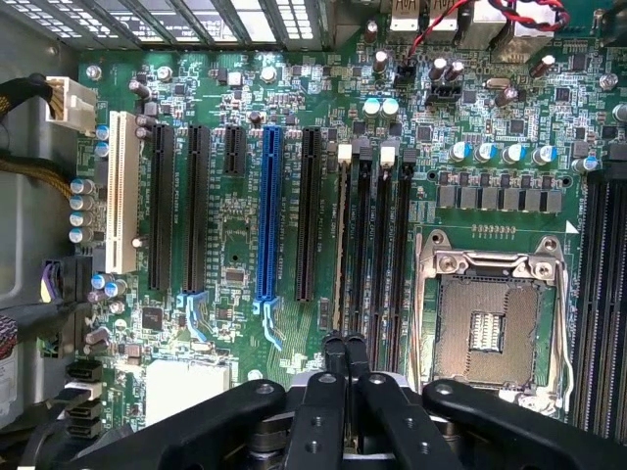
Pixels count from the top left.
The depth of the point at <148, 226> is 0.22 m.
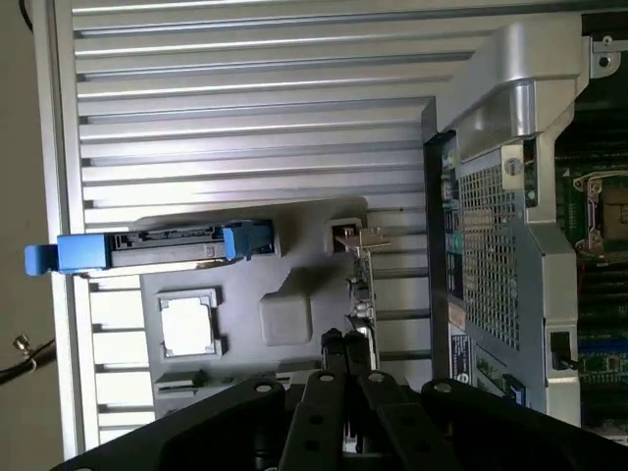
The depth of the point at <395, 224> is 0.36 m.
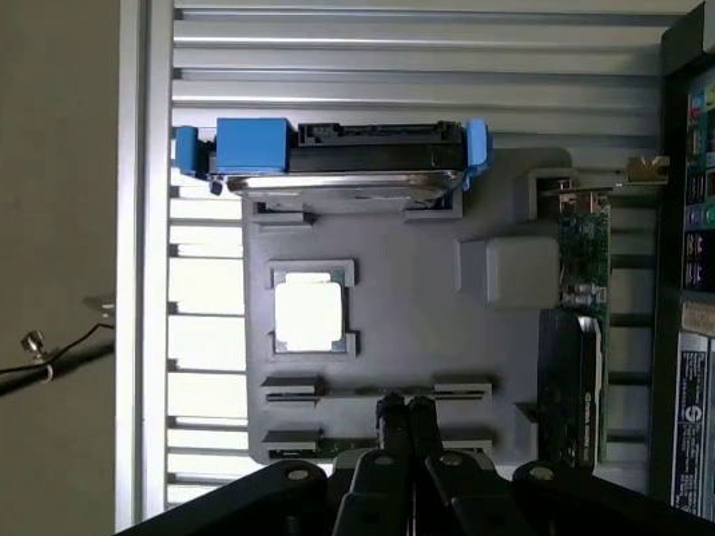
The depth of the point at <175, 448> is 0.37 m.
